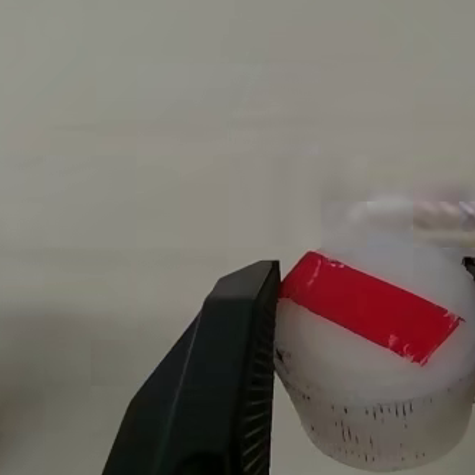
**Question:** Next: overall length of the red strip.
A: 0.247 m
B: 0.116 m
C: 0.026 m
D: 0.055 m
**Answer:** C: 0.026 m

